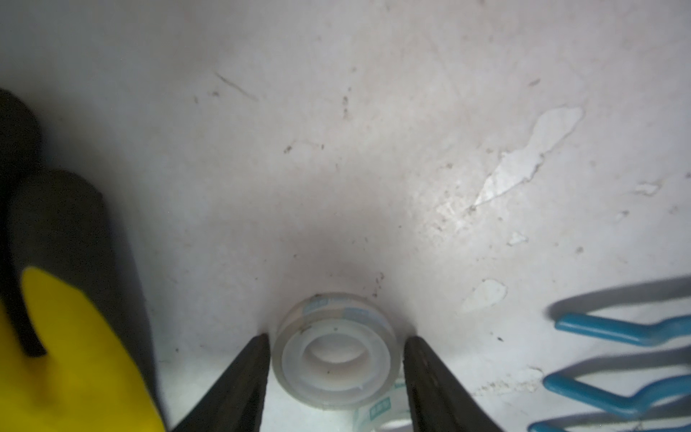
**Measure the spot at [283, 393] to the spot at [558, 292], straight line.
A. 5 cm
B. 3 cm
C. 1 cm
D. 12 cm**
D.

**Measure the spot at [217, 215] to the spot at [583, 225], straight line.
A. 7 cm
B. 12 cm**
B.

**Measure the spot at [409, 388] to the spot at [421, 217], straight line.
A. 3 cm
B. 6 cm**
B.

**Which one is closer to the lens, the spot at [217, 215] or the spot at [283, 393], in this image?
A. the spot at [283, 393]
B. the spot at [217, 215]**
B.

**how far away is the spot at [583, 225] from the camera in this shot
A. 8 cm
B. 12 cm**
A.

